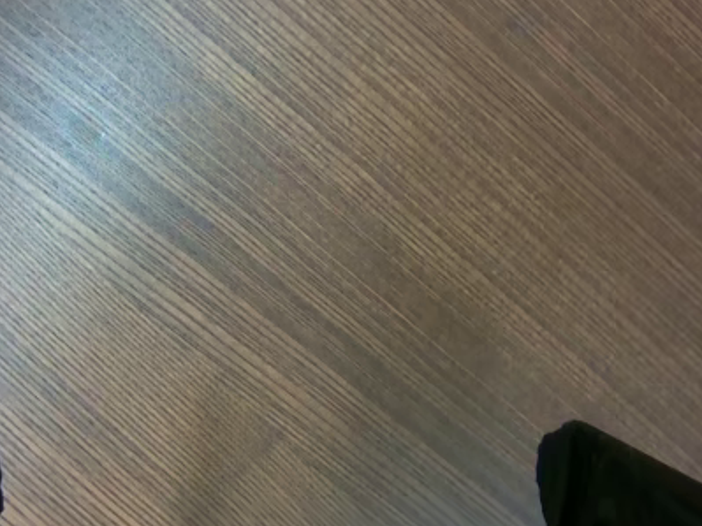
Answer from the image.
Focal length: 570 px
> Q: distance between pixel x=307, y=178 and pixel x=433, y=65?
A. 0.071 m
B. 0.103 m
A.
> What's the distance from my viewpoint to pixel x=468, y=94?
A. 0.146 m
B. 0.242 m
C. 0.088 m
B.
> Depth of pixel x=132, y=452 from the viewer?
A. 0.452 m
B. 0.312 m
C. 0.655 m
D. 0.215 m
D.
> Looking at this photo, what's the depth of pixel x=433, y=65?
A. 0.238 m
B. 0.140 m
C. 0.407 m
A.
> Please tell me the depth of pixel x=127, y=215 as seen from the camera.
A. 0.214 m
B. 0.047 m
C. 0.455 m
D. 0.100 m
A.
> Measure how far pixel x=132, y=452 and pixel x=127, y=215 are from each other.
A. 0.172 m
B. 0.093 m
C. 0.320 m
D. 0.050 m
B.
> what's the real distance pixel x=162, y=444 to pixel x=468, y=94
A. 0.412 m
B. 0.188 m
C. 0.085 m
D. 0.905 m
B.
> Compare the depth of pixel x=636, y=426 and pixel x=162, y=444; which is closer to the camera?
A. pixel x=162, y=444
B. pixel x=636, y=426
A.
